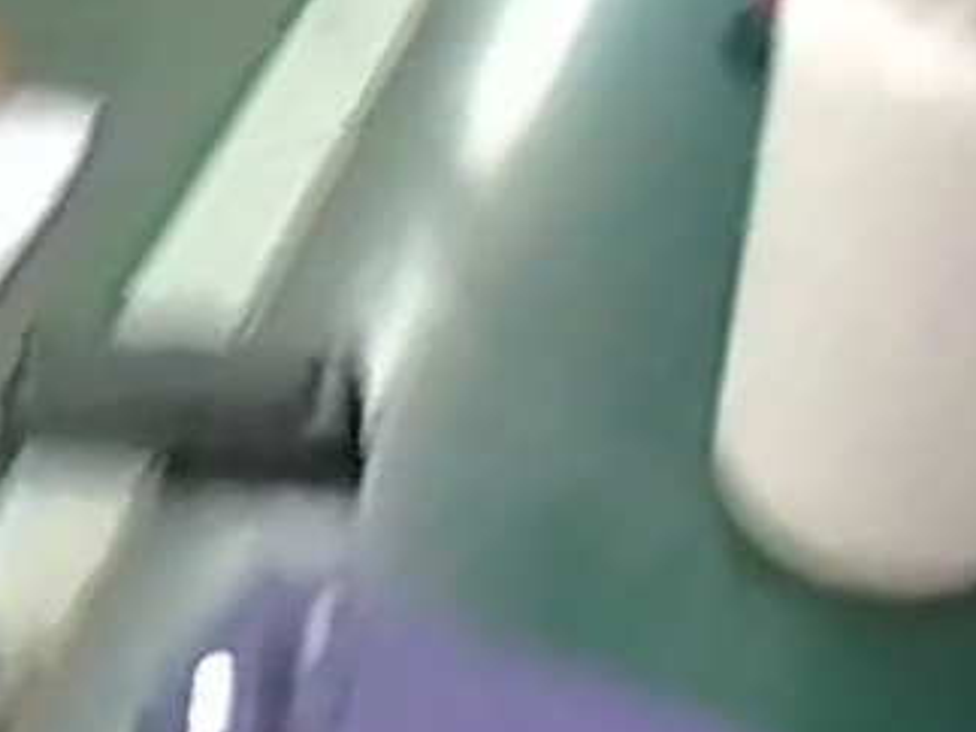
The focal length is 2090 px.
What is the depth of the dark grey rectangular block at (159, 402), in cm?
62.1
